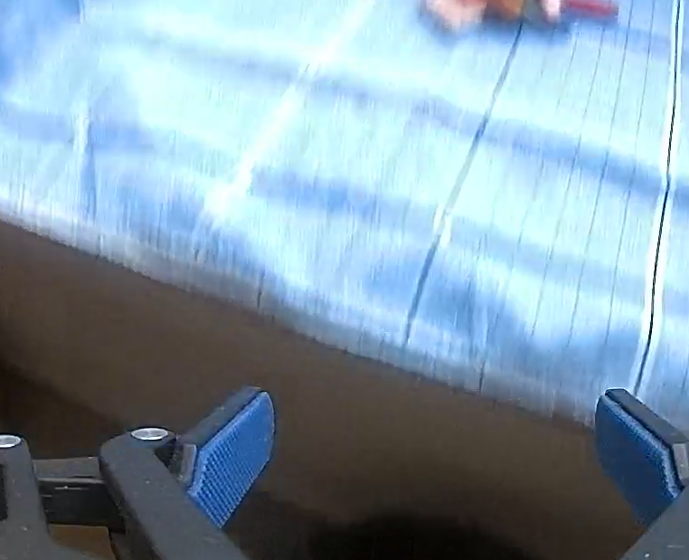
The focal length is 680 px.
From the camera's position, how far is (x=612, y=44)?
1.336 ft

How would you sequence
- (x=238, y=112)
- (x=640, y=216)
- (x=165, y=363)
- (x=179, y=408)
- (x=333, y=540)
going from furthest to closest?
(x=179, y=408), (x=165, y=363), (x=333, y=540), (x=238, y=112), (x=640, y=216)

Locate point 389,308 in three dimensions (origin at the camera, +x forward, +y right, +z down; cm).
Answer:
(30.2, 2.0, 1.2)

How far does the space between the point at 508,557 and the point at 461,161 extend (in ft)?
1.031

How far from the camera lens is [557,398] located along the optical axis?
0.285 meters

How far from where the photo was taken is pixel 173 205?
326 mm

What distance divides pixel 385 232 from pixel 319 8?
0.640 feet

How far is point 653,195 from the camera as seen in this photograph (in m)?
0.332

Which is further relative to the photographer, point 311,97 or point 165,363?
point 165,363

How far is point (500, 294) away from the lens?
11.79 inches

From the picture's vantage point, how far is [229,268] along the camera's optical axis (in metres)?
0.312

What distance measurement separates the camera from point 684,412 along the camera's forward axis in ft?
0.884

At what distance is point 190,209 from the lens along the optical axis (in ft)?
1.066

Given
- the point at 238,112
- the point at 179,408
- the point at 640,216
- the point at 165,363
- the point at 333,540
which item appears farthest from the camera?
the point at 179,408

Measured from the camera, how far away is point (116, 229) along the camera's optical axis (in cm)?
32.4

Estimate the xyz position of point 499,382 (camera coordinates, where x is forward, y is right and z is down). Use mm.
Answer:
(291, 67, 45)

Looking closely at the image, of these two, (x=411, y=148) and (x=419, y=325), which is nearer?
(x=419, y=325)

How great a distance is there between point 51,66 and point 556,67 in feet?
1.066

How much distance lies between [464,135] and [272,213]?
0.113 meters

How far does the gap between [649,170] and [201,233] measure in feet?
0.787

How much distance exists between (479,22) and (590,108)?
0.327 ft

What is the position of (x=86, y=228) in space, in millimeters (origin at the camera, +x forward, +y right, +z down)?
(327, -132, -24)

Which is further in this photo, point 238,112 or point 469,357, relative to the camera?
point 238,112
